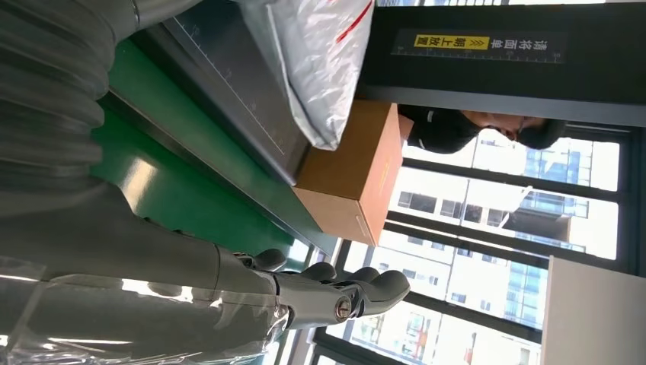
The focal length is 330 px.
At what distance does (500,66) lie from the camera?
403 mm

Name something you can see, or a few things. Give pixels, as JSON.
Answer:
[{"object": "package", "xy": [320, 68]}]

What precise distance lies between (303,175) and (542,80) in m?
0.323

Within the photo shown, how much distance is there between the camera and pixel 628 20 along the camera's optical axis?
372 mm

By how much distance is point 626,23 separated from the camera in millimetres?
371

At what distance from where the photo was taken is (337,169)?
0.476 m

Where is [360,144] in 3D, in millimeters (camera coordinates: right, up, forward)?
(57, 63, 481)

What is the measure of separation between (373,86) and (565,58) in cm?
22.6

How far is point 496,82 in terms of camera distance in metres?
0.398

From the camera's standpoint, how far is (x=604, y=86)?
14.21 inches

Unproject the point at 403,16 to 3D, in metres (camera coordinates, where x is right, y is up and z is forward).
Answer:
(0.117, 0.245, 0.467)

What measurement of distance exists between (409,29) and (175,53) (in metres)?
0.336

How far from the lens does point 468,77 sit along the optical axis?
16.11 inches

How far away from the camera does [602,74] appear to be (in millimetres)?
365

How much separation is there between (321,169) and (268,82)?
0.164m
